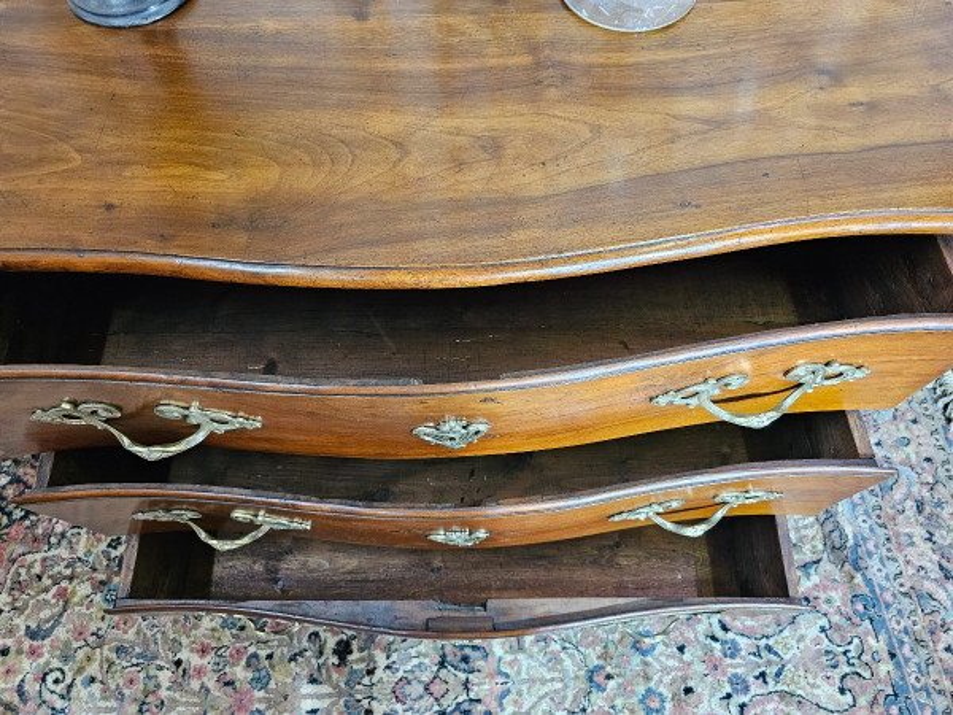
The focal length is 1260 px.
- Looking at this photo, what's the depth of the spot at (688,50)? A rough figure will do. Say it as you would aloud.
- four feet
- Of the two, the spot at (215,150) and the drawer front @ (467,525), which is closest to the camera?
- the spot at (215,150)
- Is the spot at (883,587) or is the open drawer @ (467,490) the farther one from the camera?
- the spot at (883,587)
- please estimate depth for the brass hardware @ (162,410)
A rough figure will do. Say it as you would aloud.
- four feet
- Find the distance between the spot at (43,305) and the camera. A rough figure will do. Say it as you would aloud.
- five feet
